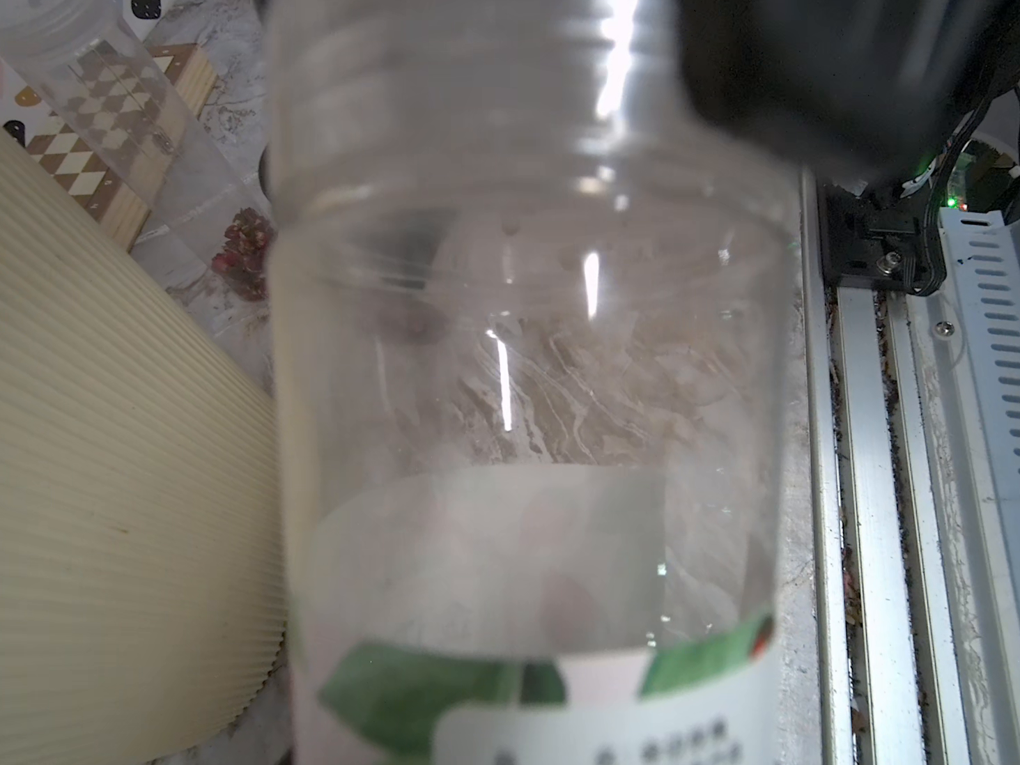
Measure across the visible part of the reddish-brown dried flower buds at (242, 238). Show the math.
Actual size ≈ 5.7 cm
Edges: (237, 293), (246, 208)
Size in pixels = √((246 − 237)² + (293 − 208)²) = 85 px
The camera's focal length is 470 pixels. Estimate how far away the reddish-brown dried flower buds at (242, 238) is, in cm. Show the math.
Distance from the camera = focal length × actual size ÷ size in pixels = 470 × 5.7 ÷ 85 = 31.5 cm
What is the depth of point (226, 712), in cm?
19.7
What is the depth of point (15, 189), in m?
0.140
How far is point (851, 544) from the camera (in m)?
0.258
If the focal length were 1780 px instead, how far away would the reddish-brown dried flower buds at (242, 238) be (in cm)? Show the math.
Distance from the camera = focal length × actual size ÷ size in pixels = 1780 × 5.7 ÷ 85 = 119.4 cm
